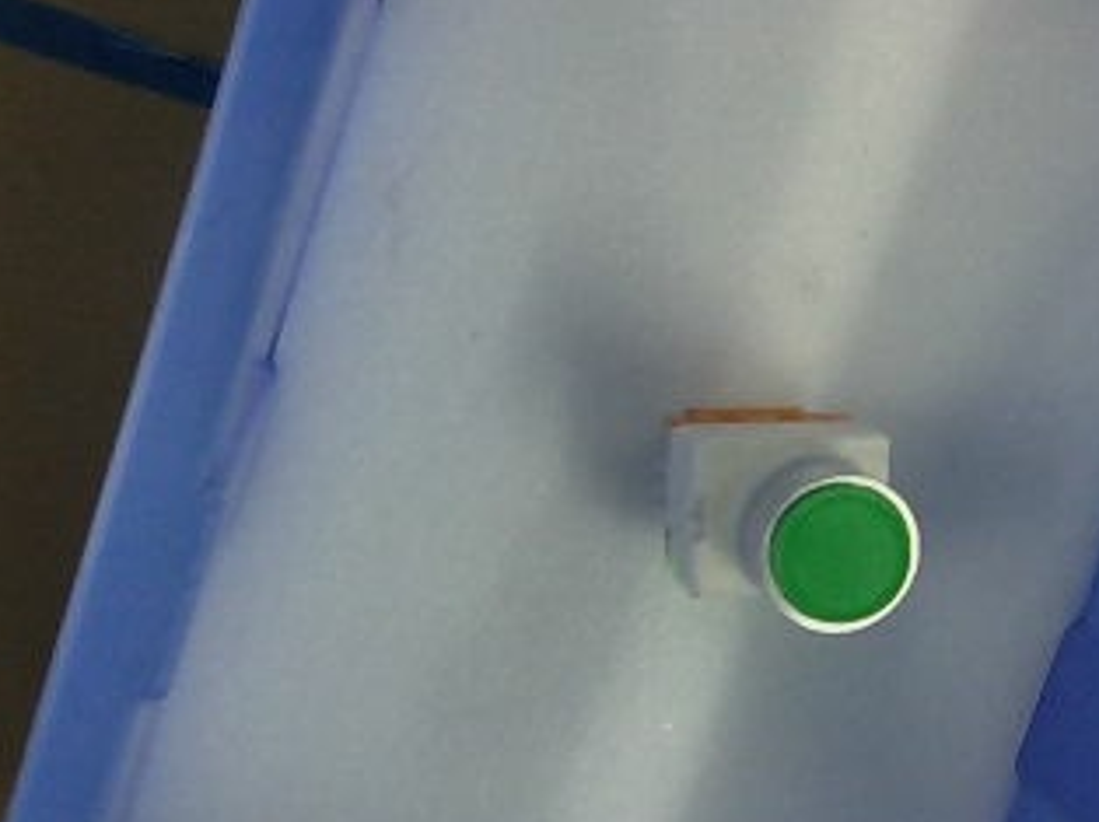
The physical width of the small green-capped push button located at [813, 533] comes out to 32 millimetres.
